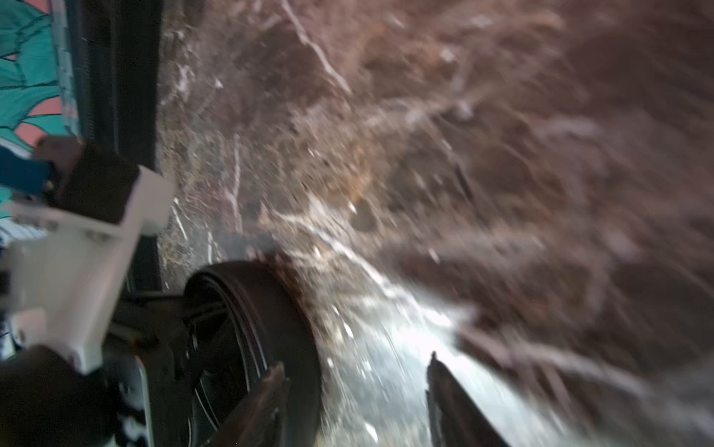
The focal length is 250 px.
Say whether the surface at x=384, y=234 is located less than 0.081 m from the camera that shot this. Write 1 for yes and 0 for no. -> 0
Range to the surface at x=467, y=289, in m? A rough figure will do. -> Close to 0.10 m.
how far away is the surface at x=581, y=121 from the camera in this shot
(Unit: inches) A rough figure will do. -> Close to 3 in.
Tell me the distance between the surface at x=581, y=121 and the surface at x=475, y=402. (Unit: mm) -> Straight line: 102 mm.
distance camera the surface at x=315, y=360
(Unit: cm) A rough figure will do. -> The depth is 16 cm.
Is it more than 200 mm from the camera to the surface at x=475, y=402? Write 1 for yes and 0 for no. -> 0
